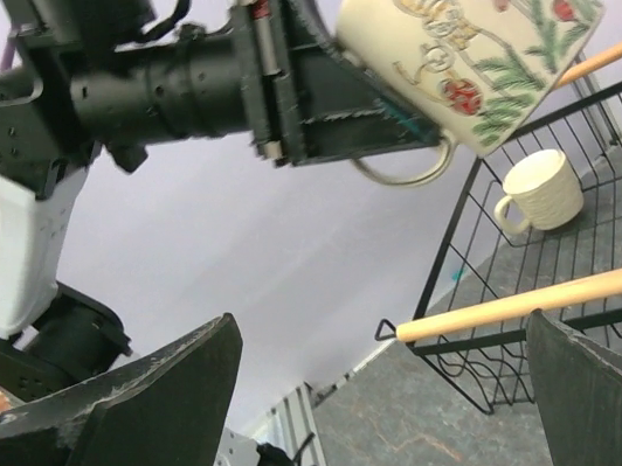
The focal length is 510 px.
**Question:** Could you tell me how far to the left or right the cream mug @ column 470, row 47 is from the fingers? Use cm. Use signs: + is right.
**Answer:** 4.2

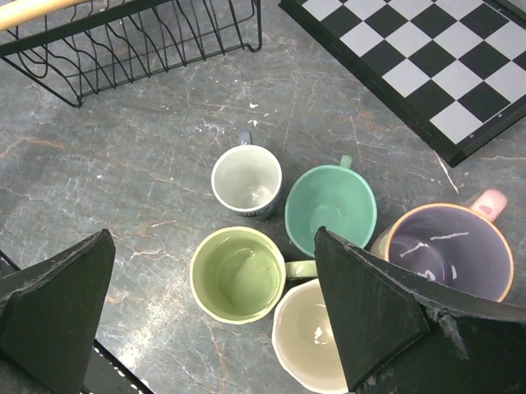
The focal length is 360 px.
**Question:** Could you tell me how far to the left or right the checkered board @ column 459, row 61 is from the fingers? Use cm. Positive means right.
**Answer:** 26.4

